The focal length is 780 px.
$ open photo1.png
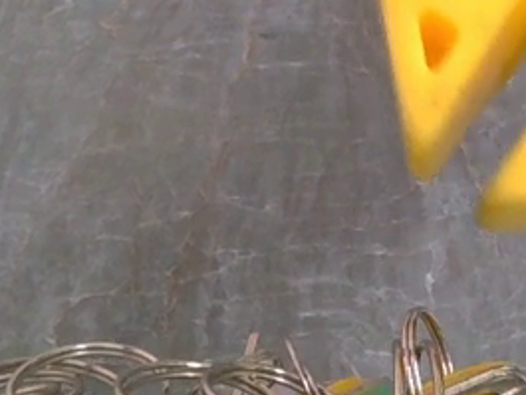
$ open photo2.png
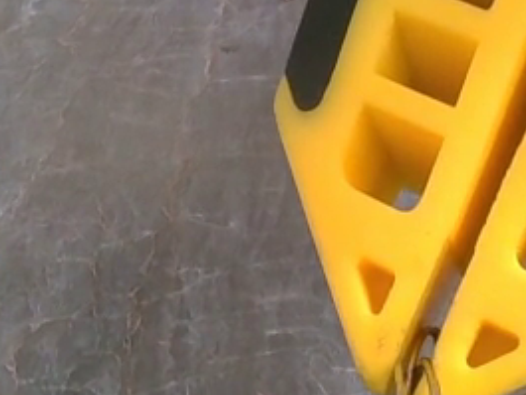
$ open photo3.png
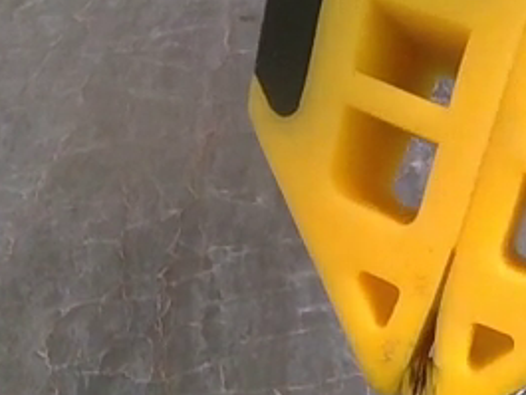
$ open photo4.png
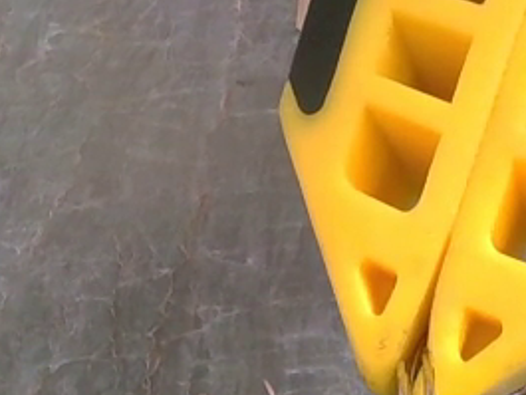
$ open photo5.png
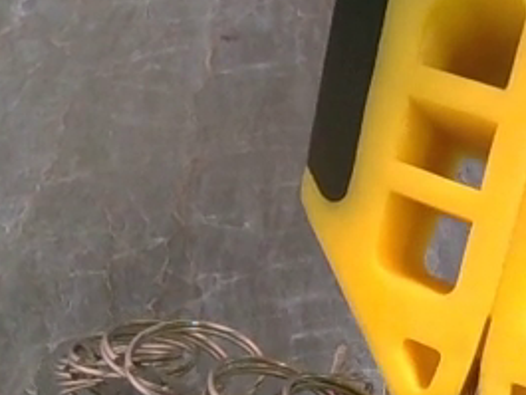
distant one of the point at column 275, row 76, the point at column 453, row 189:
The point at column 275, row 76.
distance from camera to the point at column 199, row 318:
26.9 cm.
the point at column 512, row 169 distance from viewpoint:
8.1 cm.
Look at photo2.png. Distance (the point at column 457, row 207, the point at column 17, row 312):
23.0 cm.
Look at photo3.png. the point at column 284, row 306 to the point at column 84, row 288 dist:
7.0 cm.
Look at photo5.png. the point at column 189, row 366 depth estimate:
26.0 cm.
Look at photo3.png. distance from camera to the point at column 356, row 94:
7.8 cm.
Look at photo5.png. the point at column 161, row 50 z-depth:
34.7 cm.
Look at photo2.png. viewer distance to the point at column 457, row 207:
8.6 cm.
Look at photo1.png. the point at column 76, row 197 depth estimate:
31.4 cm.
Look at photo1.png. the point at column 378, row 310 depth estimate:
26.8 cm.
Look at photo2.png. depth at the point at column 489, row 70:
8.3 cm.
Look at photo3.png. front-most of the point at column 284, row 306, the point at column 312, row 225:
The point at column 312, row 225.
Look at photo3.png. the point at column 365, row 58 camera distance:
7.9 cm.
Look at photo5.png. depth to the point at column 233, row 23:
35.0 cm.
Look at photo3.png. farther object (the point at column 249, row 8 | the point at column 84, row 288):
The point at column 249, row 8.
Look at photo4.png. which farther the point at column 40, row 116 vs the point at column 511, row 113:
The point at column 40, row 116.
